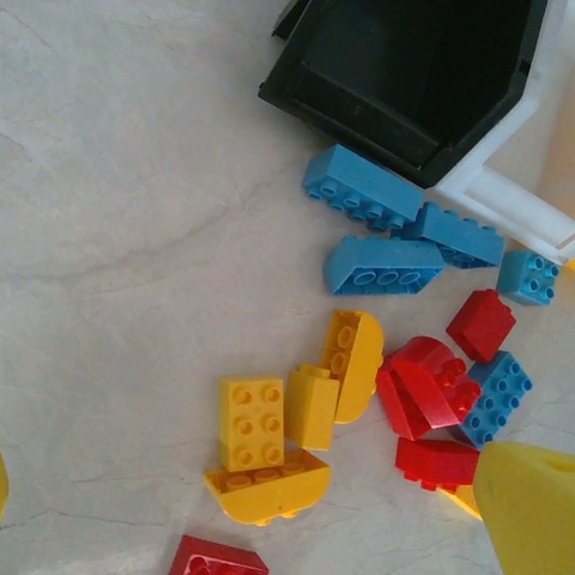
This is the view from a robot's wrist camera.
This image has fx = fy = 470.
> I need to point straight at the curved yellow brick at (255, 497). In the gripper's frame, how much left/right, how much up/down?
0.9 cm right / 12.8 cm down
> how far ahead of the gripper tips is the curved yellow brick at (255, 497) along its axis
10.0 cm
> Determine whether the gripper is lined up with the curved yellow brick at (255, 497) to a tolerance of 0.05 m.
no
